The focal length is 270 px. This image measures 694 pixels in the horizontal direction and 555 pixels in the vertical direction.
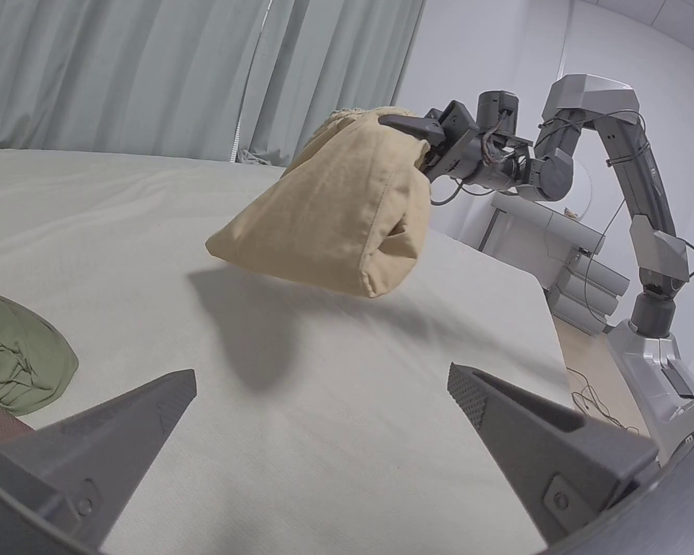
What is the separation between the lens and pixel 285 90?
3.870 feet

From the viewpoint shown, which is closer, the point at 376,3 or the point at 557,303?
the point at 376,3

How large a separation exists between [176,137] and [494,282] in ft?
4.422

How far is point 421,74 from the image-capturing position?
1.799 m

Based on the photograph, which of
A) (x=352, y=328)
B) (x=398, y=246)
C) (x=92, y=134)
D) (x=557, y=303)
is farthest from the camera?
(x=557, y=303)

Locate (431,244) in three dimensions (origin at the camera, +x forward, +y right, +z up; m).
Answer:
(0.941, 0.300, 0.113)

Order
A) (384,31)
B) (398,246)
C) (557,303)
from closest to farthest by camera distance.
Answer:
(398,246), (384,31), (557,303)

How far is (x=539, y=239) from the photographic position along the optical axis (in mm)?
2212

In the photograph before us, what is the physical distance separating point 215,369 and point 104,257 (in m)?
0.237

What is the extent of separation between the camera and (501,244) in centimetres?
238.0

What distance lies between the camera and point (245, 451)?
18.8cm

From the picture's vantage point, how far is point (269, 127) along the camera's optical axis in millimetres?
1259

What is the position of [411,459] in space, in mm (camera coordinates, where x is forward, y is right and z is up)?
(233, 63, -171)

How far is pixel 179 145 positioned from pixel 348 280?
1.217 metres

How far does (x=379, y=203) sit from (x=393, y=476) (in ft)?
0.748

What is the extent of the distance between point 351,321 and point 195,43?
3.946 feet

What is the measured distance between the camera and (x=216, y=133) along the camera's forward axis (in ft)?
3.520

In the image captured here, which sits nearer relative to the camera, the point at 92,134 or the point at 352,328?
the point at 352,328

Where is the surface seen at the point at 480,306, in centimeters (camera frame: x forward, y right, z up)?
(59.3, 30.2, -7.1)

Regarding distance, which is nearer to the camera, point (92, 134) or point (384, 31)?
point (92, 134)

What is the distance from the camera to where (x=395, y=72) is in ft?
5.828

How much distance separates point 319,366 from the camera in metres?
0.300

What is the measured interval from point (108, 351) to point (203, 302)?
129 millimetres
